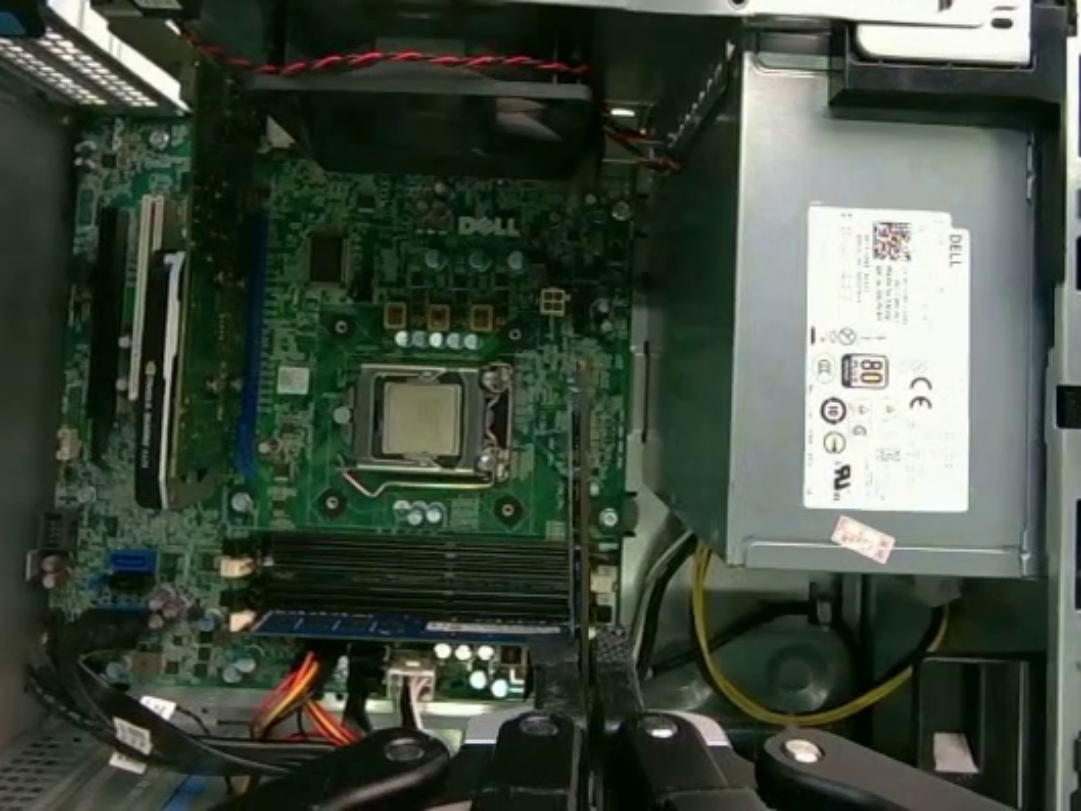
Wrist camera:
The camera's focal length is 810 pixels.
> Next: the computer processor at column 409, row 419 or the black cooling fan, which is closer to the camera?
the black cooling fan
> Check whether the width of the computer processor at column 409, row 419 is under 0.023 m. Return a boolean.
False
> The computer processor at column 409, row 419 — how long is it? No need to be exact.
0.07 m.
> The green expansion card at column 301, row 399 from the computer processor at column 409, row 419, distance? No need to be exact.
Straight line: 0.05 m.
